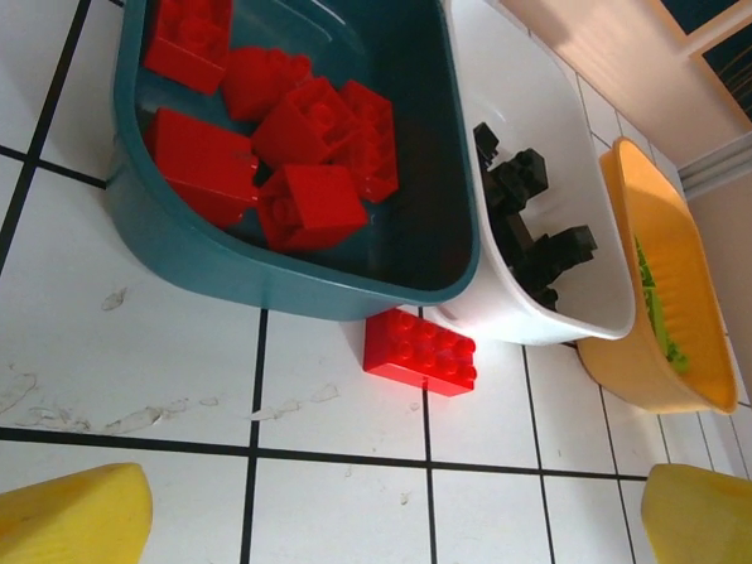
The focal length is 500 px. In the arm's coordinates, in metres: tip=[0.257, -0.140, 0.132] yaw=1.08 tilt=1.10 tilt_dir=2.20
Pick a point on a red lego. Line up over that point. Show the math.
Red lego: pixel (413, 352)
Spot straight below the gripper: (168, 519)
Gap right in the image ≈ 0.096 m
Gap up in the image ≈ 0.081 m
Image right, in the arm's axes = (cos(yaw), sin(yaw)) = (cos(1.08), sin(1.08)) = (0.471, 0.882)
Image up, in the arm's axes = (-sin(yaw), cos(yaw)) = (-0.882, 0.471)
Move = gap right * image right + gap up * image up = 0.096 * (0.471, 0.882) + 0.081 * (-0.882, 0.471) = (-0.026, 0.123) m
Target = tip + move = (0.257, -0.140) + (-0.026, 0.123) = (0.231, -0.017) m
Distance to move = sqrt((-0.026)^2 + 0.123^2) = 0.126 m
Lined up already (within 0.02 m)? 0.126 >= 0.02, so no
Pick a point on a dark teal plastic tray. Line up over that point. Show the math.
Dark teal plastic tray: pixel (417, 252)
Spot straight below the gripper: (168, 519)
Gap right in the image ≈ 0.091 m
Gap up in the image ≈ 0.133 m
Image right, in the arm's axes = (cos(yaw), sin(yaw)) = (cos(1.08), sin(1.08)) = (0.471, 0.882)
Image up, in the arm's axes = (-sin(yaw), cos(yaw)) = (-0.882, 0.471)
Move = gap right * image right + gap up * image up = 0.091 * (0.471, 0.882) + 0.133 * (-0.882, 0.471) = (-0.074, 0.143) m
Target = tip + move = (0.257, -0.140) + (-0.074, 0.143) = (0.183, 0.003) m
Distance to move = sqrt((-0.074)^2 + 0.143^2) = 0.161 m
Lined up already (within 0.02 m)? 0.161 >= 0.02, so no
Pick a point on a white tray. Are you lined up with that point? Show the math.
White tray: pixel (517, 91)
Spot straight below the gripper: (168, 519)
Gap right in the image ≈ 0.205 m
Gap up in the image ≈ 0.338 m
Image right, in the arm's axes = (cos(yaw), sin(yaw)) = (cos(1.08), sin(1.08)) = (0.471, 0.882)
Image up, in the arm's axes = (-sin(yaw), cos(yaw)) = (-0.882, 0.471)
Move = gap right * image right + gap up * image up = 0.205 * (0.471, 0.882) + 0.338 * (-0.882, 0.471) = (-0.202, 0.340) m
Target = tip + move = (0.257, -0.140) + (-0.202, 0.340) = (0.055, 0.200) m
Distance to move = sqrt((-0.202)^2 + 0.340^2) = 0.395 m
Lined up (within 0.02 m)? 0.395 >= 0.02, so no
